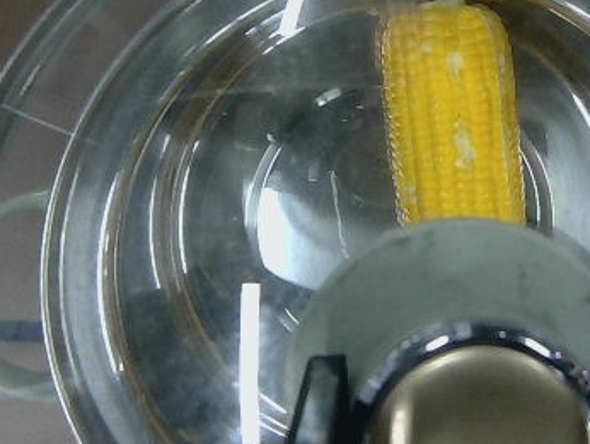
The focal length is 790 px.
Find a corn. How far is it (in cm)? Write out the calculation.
Pixel: (445, 52)
Opposite edges: (385, 120), (513, 108)
Size in pixels = √((513 - 385)² + (120 - 108)²) = 129 px
True size ≈ 4.7 cm
Distance from the camera = focal length × true size / size in pixels = 790 × 4.7 / 129 = 28.8 cm
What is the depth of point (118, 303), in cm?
21.1
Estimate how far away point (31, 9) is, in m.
0.369
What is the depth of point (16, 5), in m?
0.369
